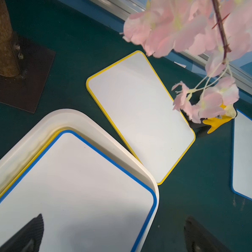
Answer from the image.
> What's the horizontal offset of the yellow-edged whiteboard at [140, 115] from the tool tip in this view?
right 7.2 cm
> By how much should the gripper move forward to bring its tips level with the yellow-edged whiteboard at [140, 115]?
28.7 cm
